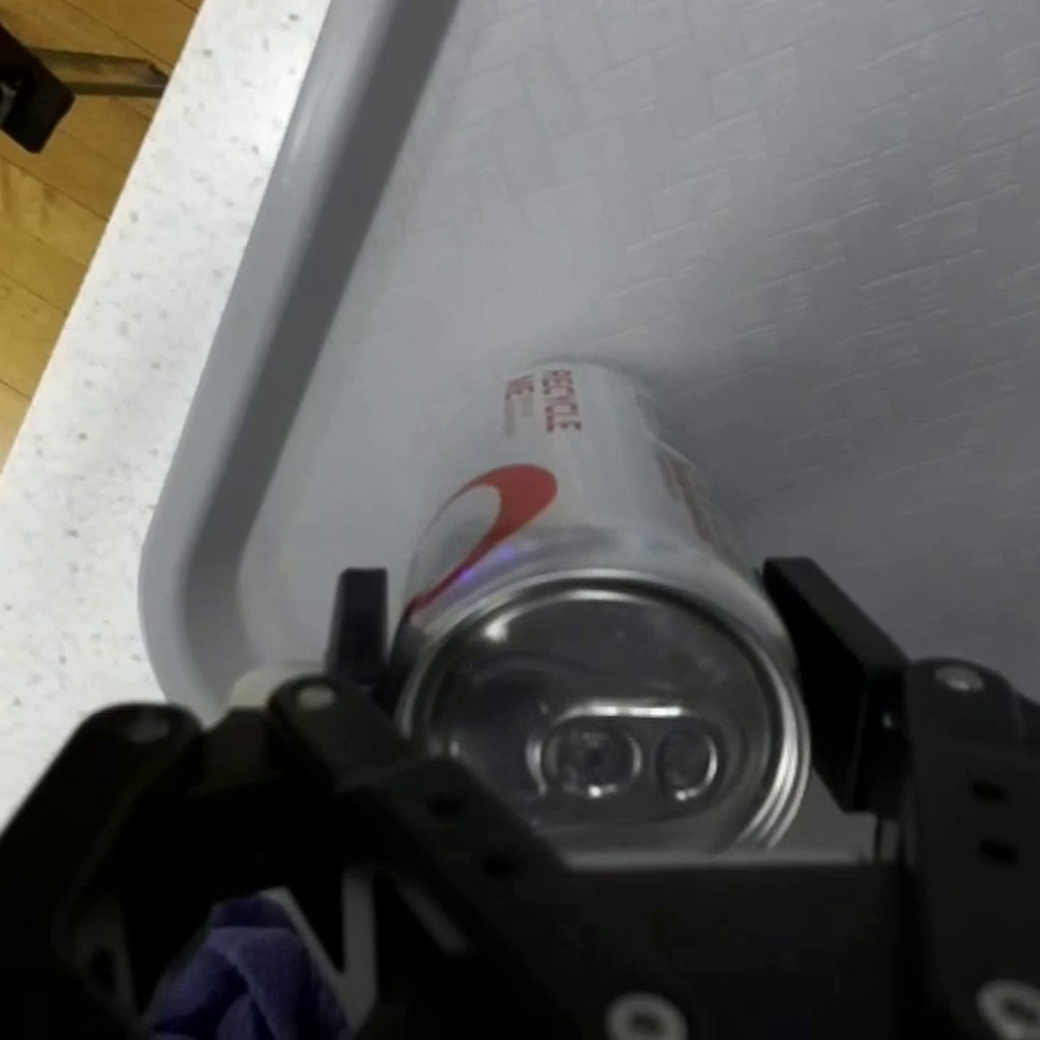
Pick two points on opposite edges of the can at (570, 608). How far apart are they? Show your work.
Actual size ≈ 4.9 cm
Opposite edges: (405, 608), (772, 608)
Apparent size = 772 − 405 = 367 px
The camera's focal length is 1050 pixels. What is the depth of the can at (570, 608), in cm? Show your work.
Depth = focal length × actual size ÷ apparent size = 1050 × 4.9 ÷ 367 = 14.0 cm
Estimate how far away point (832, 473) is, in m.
0.225
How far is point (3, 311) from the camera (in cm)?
120.8
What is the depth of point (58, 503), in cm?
26.7
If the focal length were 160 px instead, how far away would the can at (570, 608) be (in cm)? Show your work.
Depth = focal length × actual size ÷ apparent size = 160 × 4.9 ÷ 367 = 2.1 cm
